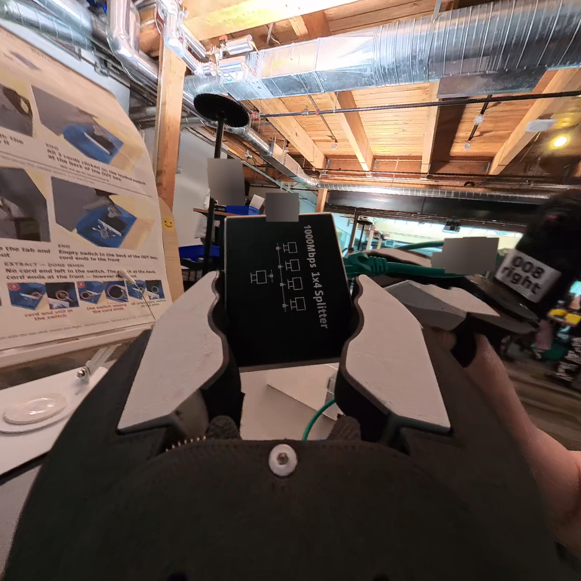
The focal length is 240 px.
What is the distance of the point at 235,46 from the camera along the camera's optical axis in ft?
7.91

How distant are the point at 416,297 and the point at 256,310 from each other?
0.10m

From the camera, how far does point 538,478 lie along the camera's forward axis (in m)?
0.25

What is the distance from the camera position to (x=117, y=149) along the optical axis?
367 millimetres

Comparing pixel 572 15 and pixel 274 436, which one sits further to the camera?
pixel 572 15

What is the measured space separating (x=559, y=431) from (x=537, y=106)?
3732 mm

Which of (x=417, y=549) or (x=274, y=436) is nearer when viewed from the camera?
(x=417, y=549)

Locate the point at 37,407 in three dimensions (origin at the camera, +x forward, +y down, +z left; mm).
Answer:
(339, 163, 352)

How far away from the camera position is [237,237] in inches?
5.06

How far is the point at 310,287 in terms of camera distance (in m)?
0.12

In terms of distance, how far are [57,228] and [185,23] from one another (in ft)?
10.89

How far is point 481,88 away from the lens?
205.5 centimetres

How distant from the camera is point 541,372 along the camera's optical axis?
314.9 centimetres

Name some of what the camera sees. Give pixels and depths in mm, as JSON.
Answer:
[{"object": "instruction poster", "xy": [73, 225], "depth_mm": 302}, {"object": "black switch", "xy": [284, 289], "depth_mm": 122}]

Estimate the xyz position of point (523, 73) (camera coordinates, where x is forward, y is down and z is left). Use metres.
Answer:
(1.842, -1.641, -1.762)

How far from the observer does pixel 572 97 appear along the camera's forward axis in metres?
3.04

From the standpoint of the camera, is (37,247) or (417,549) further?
(37,247)

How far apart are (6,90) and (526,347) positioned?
5.56 m
